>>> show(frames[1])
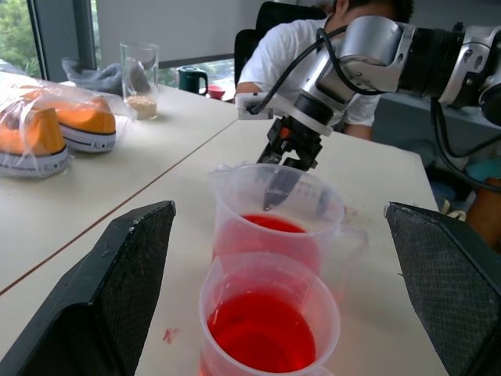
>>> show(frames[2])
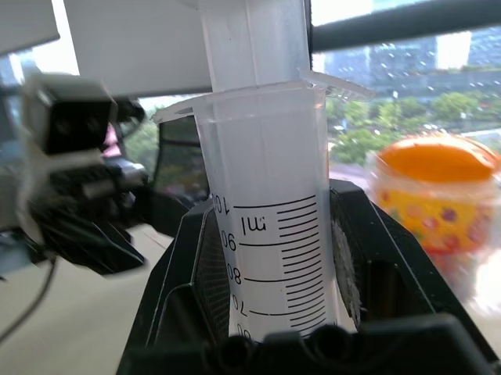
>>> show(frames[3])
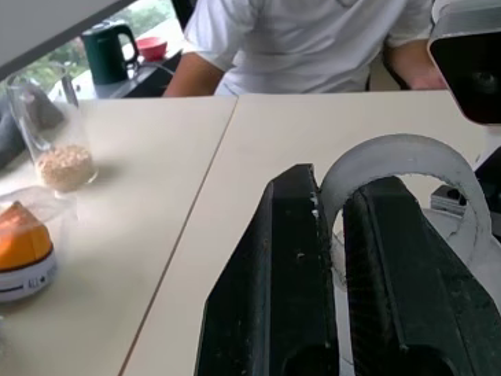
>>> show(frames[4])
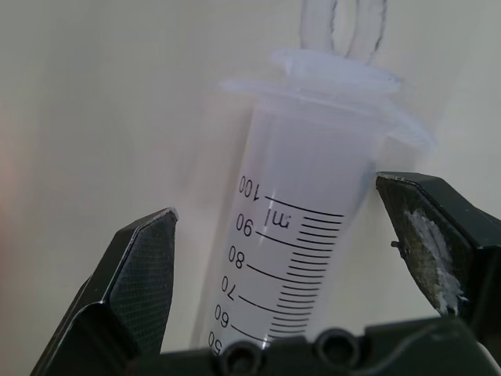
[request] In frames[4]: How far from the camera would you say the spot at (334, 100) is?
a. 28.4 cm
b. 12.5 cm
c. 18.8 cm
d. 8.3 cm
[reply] d
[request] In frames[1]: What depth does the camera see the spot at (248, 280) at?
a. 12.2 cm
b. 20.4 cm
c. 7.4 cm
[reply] b
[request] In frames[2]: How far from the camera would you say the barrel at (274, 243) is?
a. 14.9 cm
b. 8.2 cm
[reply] b
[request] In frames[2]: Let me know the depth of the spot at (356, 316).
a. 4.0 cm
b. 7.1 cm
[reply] b
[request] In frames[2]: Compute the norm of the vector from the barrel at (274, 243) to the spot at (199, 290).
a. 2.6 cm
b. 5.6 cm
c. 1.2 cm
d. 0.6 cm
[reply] a
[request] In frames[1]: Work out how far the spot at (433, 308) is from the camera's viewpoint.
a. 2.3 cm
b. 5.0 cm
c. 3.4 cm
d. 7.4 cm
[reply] d
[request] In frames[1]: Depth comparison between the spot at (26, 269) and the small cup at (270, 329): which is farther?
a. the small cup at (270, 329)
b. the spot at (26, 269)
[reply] b
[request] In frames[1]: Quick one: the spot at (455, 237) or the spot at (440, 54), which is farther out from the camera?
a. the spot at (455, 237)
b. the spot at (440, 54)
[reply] b
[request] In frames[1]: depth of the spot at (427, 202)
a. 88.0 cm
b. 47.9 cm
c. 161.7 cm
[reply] b
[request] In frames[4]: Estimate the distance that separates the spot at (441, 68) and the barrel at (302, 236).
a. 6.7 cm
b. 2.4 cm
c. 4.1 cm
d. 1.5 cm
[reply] a
